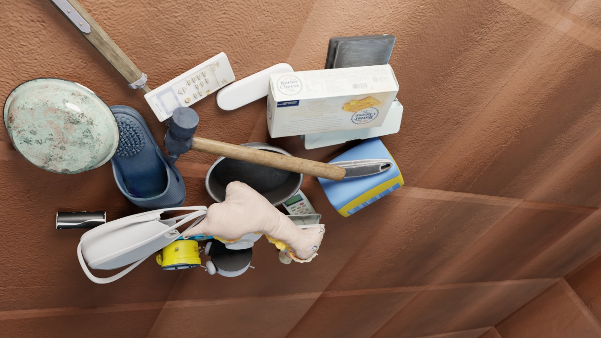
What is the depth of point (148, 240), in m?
0.76
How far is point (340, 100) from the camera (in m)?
0.70
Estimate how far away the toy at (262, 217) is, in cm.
86.0
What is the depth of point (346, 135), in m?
0.79
